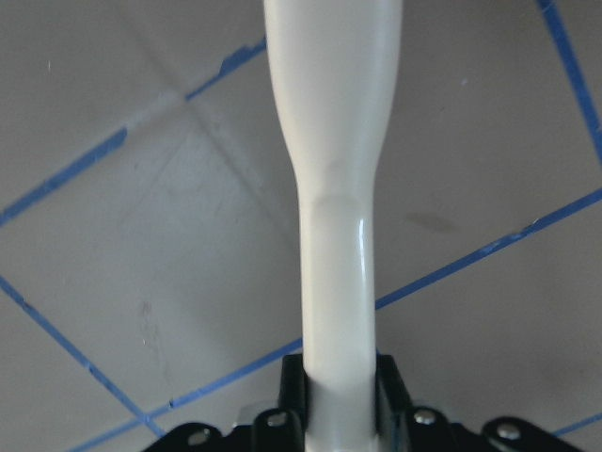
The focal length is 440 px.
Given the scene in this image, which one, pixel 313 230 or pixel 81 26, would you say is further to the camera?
pixel 81 26

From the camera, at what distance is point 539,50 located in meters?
0.313

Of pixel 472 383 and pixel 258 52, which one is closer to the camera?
pixel 258 52

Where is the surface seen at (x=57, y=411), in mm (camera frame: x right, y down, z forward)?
(-261, 193, 458)

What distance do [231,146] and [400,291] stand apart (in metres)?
0.187

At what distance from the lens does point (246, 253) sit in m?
0.376

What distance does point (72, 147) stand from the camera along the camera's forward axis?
33.9 cm

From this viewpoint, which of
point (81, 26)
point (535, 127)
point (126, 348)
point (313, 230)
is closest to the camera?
point (313, 230)

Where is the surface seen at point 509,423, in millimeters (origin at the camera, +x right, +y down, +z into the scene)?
(49, 48, 107)

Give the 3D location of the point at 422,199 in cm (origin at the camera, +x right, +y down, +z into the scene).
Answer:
(9.1, -2.2, 35.0)

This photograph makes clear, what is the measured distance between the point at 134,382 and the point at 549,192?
0.419m

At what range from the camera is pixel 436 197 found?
35.0cm

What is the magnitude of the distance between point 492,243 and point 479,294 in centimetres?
4.9

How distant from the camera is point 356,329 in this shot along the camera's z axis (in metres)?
0.141

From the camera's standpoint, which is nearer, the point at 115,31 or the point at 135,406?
the point at 115,31

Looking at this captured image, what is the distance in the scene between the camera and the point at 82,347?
422mm

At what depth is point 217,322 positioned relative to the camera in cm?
40.7

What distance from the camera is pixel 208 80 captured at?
317mm

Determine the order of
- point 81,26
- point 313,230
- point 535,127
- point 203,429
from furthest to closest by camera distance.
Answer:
point 535,127 → point 81,26 → point 313,230 → point 203,429

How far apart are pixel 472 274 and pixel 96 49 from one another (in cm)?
33.8

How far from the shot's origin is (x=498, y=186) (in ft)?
1.157

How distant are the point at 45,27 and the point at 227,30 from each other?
125 mm

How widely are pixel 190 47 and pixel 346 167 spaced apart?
221 millimetres
